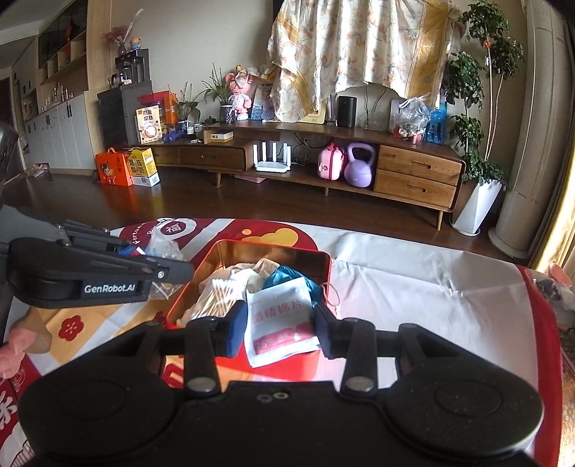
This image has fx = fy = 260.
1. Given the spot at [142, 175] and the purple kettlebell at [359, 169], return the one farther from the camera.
spot at [142, 175]
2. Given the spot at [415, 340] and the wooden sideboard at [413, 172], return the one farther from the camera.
wooden sideboard at [413, 172]
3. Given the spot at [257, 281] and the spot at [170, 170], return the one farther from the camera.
spot at [170, 170]
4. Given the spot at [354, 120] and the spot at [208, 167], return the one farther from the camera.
spot at [208, 167]
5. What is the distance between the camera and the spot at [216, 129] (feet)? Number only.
5.5
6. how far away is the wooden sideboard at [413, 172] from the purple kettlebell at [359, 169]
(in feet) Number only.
1.0
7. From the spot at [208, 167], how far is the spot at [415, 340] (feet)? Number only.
6.3
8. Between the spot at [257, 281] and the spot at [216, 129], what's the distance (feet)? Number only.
5.4
